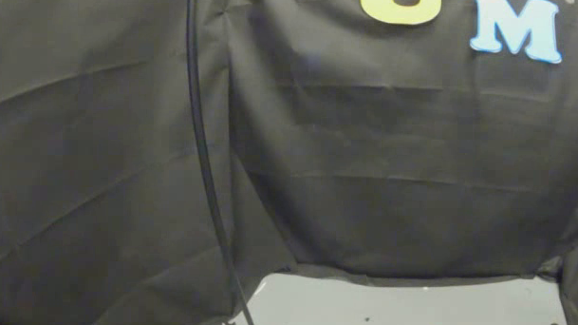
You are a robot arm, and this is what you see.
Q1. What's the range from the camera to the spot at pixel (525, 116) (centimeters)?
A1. 75.6 cm

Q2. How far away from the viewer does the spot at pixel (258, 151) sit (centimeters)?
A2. 115.3 cm

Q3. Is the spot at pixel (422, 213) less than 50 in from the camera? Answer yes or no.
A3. Yes

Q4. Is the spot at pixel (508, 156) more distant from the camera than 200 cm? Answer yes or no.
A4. No

